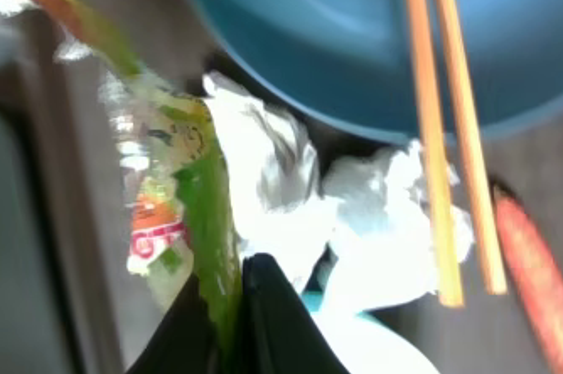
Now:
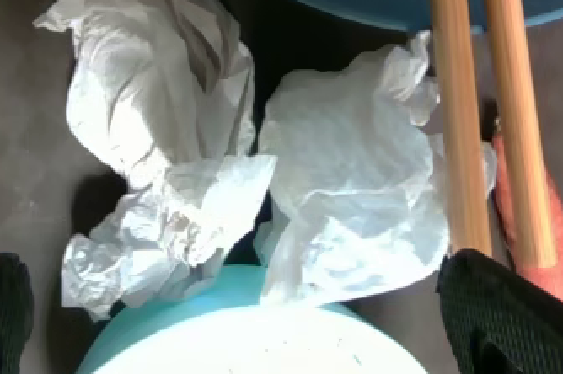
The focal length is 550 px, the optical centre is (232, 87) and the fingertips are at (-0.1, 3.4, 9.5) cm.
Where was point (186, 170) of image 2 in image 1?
[277, 225]
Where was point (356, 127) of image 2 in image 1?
[378, 198]
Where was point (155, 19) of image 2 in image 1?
[254, 128]
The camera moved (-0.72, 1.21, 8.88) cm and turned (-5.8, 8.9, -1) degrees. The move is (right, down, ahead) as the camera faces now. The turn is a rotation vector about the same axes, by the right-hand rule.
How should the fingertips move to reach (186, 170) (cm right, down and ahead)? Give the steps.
In image 1: (277, 225)
Lens distortion: small
Corrected for the turn = (277, 225) rotated by (5.8, -8.9, 1) degrees = (189, 167)
Parallax in x = 189 - 186 = 3 px, too small to triangulate
Depth by eye ≈ 13.7 cm
Right of the camera = (x - centre x) * depth / focal length = (186 - 232) * 13.7 / 550 = -1.1 cm
Down from the camera = (y - centre y) * depth / focal length = (170 - 87) * 13.7 / 550 = 2.1 cm
Offset = (right, down, depth) - fingertips = (-1.1, 2.1, 13.7) - (-0.1, 3.4, 9.5) = (-1.0, -1.3, 4.2) cm
Between the fingers? no
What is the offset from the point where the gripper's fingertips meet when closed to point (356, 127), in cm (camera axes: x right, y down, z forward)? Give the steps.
In image 1: (378, 198)
Lens distortion: small
Corrected for the turn = (378, 198) rotated by (5.8, -8.9, 1) degrees = (287, 140)
Parallax in x = 287 - 356 = -69 px
Pixels from centre = 287 - 232 = 55 px
Depth = (focal length * move right - pixels from centre * move ahead) / parallax = (550 * (-0.72) - 55 * 8.88) / (-69) = (-396 - 488.4) / (-69) = -884.4 / (-69) = 12.8 cm
Right of the camera = (x - centre x) * depth / focal length = (356 - 232) * 12.8 / 550 = 2.9 cm
Down from the camera = (y - centre y) * depth / focal length = (127 - 87) * 12.8 / 550 = 0.9 cm
Offset = (right, down, depth) - fingertips = (2.9, 0.9, 12.8) - (-0.1, 3.4, 9.5) = (3.0, -2.5, 3.3) cm
Between the fingers? no
